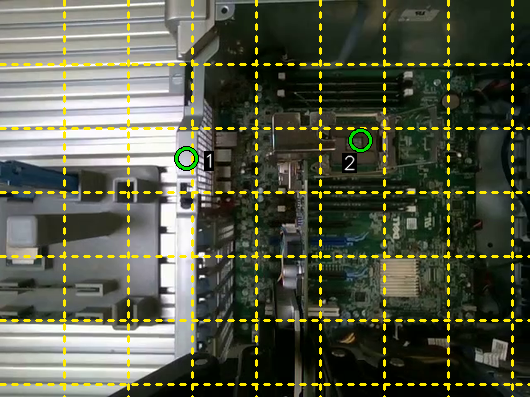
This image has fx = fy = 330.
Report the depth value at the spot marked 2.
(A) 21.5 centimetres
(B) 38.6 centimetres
(B) 38.6 centimetres
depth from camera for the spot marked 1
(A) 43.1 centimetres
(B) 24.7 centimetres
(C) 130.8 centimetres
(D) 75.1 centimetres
(B) 24.7 centimetres
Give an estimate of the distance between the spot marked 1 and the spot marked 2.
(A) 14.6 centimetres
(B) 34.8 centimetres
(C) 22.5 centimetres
(C) 22.5 centimetres
